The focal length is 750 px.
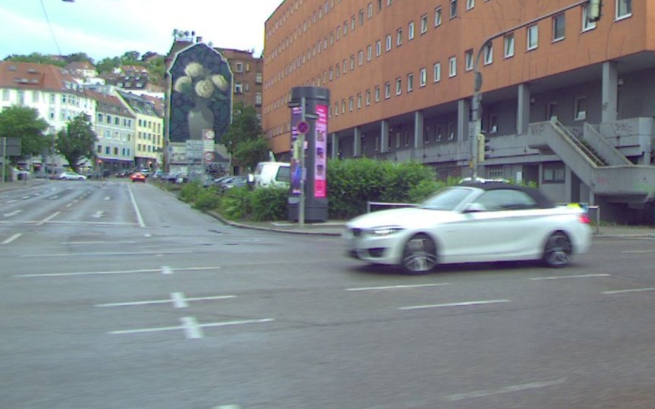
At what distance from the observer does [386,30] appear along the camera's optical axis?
65547mm

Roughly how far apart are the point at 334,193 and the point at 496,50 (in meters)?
20.1

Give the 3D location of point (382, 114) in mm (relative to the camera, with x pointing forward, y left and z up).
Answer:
(66581, -4985, 7668)

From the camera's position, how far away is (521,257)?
518 inches

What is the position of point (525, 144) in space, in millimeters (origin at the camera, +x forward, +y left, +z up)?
(40747, -11006, 3198)

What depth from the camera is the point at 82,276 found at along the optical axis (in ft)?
36.3

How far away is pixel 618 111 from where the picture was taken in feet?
124

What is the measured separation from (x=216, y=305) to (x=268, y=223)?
17423mm

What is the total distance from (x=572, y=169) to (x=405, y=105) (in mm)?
27312

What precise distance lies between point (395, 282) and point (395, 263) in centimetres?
238

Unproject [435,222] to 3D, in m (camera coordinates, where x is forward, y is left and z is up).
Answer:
(12.09, -1.75, -0.29)

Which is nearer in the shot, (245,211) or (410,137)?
(245,211)

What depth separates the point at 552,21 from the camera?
3888cm

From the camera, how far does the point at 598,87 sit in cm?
3942

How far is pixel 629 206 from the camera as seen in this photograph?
31.3 meters

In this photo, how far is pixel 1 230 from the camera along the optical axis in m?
19.7

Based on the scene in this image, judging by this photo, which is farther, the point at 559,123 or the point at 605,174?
the point at 559,123

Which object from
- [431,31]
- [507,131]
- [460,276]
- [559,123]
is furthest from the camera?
[431,31]

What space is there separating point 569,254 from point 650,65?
85.0 ft

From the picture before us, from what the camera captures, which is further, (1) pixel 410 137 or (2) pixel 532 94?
(1) pixel 410 137

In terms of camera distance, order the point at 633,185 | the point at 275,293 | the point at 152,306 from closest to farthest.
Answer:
the point at 152,306 < the point at 275,293 < the point at 633,185

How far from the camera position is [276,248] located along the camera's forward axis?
49.2 ft

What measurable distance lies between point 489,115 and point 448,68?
14.3 ft
